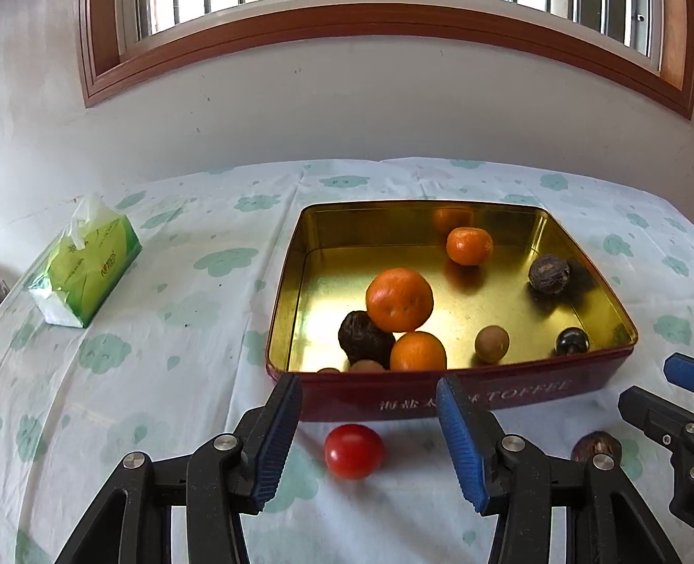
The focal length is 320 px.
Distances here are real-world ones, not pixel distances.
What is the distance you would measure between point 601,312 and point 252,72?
0.667m

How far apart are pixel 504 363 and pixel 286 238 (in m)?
0.242

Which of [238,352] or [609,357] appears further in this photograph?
[238,352]

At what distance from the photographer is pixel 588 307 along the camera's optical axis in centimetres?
20.9

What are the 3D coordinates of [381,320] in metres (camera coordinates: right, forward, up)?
(0.021, 0.192, -0.023)

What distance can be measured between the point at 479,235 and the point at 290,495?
243mm

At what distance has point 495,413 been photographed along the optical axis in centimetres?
17.3

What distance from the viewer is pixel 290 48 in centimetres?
48.6

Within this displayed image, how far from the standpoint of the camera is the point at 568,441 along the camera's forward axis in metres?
0.149

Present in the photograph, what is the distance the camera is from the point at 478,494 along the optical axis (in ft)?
0.200

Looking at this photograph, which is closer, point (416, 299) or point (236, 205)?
point (416, 299)

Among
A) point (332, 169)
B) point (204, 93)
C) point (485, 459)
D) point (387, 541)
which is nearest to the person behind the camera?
point (485, 459)

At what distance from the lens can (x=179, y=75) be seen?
0.511 metres

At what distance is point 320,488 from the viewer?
14.8 centimetres

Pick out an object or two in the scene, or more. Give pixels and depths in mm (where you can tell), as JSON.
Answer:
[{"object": "red toffee tin", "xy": [523, 393], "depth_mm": 162}, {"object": "green tissue pack", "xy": [86, 269]}, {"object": "red tomato", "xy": [354, 450], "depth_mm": 142}, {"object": "dark wrinkled fruit", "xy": [596, 448], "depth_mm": 124}]

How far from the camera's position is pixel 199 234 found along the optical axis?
0.359m

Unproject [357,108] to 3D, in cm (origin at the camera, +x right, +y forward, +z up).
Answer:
(1.6, 55.6, 33.5)

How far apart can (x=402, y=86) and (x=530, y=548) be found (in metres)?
0.644
